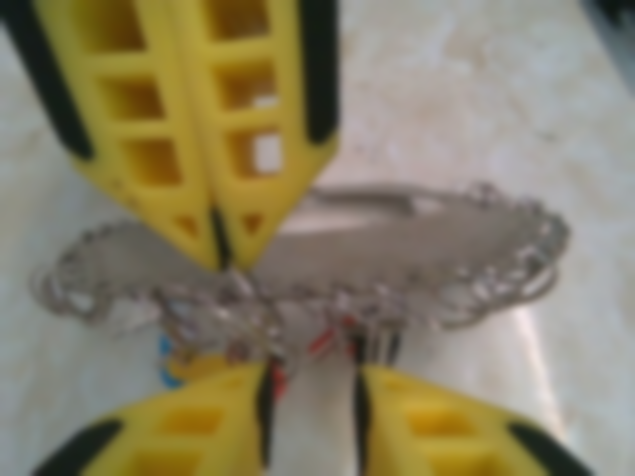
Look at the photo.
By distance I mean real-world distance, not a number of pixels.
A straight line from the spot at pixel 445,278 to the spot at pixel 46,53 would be 3.6 inches long.
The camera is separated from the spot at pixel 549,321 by 6.2 inches.
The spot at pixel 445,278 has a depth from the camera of 3.8 inches.
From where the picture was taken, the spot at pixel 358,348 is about 6.1 inches away.
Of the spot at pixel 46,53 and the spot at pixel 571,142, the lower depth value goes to the spot at pixel 46,53.
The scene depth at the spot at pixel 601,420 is 5.5 inches.
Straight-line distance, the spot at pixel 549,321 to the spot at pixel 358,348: 3.1 inches.
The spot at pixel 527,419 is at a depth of 2.6 inches.
